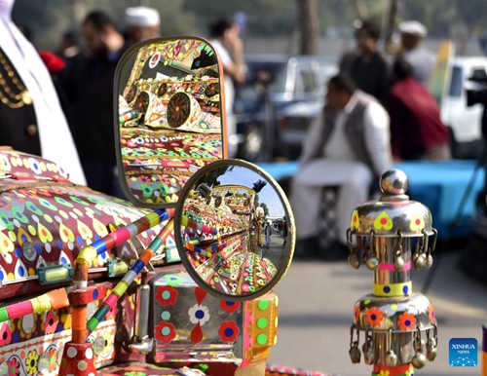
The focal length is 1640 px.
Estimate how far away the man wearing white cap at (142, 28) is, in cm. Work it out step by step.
Endpoints: (130, 6), (130, 46)
Real span ≈ 31.6 cm
Span in the image = 46 − 6 = 40 px
Depth = focal length × real span / span in the image = 1640 × 31.6 / 40 = 1295.6 cm
